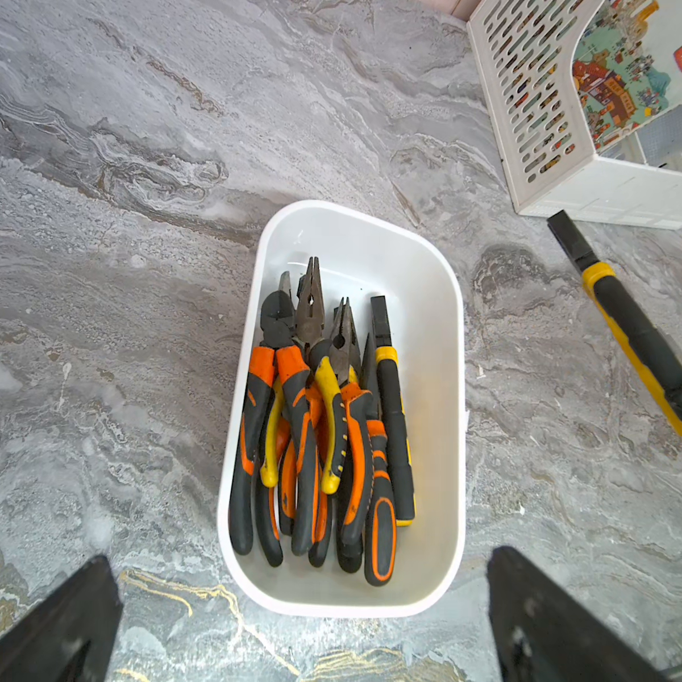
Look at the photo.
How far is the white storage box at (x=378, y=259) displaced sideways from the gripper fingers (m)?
0.060 m right
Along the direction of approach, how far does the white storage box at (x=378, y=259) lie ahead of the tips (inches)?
9.5 in
